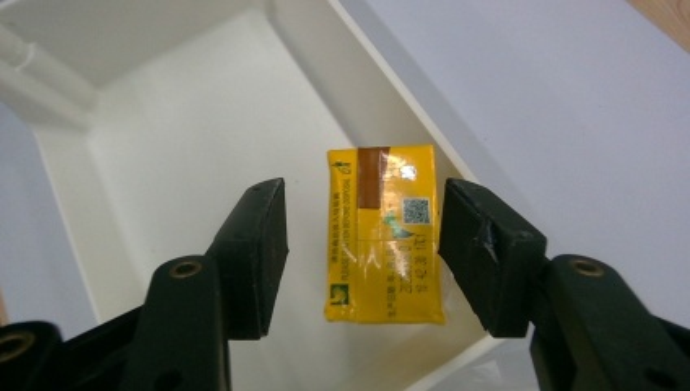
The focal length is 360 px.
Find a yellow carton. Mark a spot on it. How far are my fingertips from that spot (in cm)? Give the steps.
Where the fingertips would meet: pixel (372, 215), depth ≈ 11.2 cm
Yellow carton: pixel (384, 279), depth ≈ 11.8 cm
Ahead = object depth - fingertip depth = 11.8 - 11.2 = 0.6 cm
Right of the fingertips ≈ 0.5 cm
Down from the fingertips ≈ 2.2 cm
Straight-line distance = sqrt(ahead^2 + right^2 + down^2) = sqrt(0.6^2 + 0.5^2 + 2.2^2) = 2.3 cm
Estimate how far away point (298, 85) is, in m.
0.267
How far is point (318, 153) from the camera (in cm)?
24.9
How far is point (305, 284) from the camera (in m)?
0.224
